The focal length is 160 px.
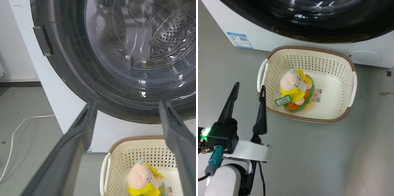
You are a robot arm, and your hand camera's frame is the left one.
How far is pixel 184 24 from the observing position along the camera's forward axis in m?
0.320

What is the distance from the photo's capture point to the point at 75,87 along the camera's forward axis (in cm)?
39.8

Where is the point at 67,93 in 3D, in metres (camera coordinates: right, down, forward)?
(-0.084, -0.012, 0.462)

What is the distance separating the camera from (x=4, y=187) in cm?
63.2

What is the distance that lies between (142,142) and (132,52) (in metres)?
0.282

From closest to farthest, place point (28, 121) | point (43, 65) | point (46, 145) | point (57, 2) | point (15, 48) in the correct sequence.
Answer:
point (57, 2) < point (43, 65) < point (46, 145) < point (28, 121) < point (15, 48)

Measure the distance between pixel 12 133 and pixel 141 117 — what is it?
732mm

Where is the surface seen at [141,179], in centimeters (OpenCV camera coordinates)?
(10.8, 20.8, 37.7)

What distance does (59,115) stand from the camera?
0.525 m

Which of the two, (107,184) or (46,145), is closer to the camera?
(107,184)

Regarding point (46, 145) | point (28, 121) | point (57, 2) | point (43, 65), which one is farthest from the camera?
point (28, 121)

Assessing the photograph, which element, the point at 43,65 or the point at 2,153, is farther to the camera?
the point at 2,153

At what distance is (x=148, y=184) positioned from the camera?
14.66 inches

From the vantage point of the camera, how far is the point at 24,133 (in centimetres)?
85.7

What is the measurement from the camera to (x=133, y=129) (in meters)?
0.496

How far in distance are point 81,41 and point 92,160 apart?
0.463m

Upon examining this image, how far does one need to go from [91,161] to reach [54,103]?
29.1 centimetres

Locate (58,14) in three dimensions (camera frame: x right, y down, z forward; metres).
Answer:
(-0.077, -0.167, 0.325)

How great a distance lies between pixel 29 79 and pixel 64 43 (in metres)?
0.947

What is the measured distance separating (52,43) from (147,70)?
0.237 m

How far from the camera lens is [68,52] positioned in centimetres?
36.2

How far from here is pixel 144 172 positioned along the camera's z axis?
0.384m

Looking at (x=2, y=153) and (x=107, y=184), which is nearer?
(x=107, y=184)
